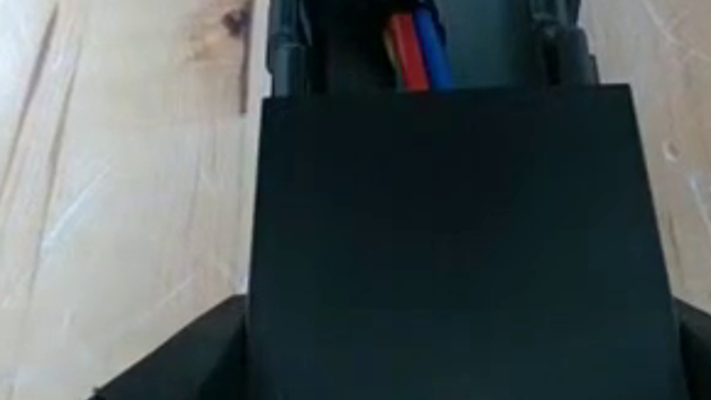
<question>Compute the depth of the spot at pixel (589, 288) in camera coordinates.</question>
<answer>8.9 cm.</answer>
<question>Is the spot at pixel (378, 364) in excess of 6.4 cm from the lens?</question>
<answer>Yes.</answer>
<question>Please compute the straight-line distance between the spot at pixel (545, 258) and the spot at pixel (143, 266).</question>
<answer>9.7 cm.</answer>
<question>I want to know how far the spot at pixel (383, 69) is from the camera.</question>
<answer>14.0 cm.</answer>
